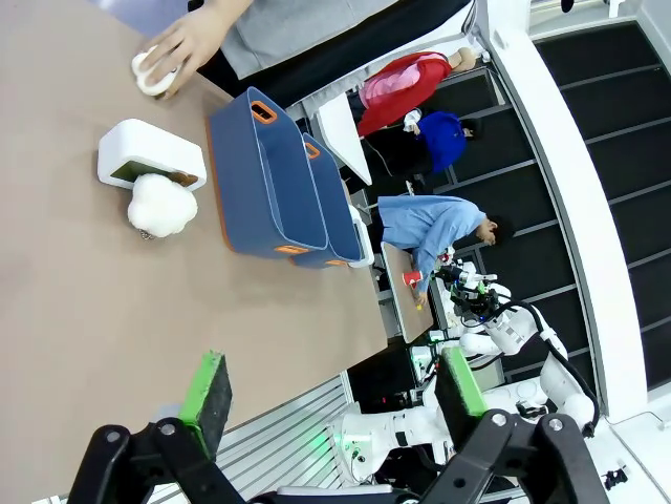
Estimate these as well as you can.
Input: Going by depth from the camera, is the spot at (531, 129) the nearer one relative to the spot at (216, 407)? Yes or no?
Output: No.
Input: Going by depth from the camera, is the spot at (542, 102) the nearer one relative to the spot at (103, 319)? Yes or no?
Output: No.
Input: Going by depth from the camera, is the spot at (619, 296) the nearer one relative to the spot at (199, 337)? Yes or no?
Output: No.
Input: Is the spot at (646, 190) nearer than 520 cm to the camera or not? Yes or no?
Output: Yes.
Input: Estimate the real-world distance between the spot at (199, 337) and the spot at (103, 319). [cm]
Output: 14 cm.
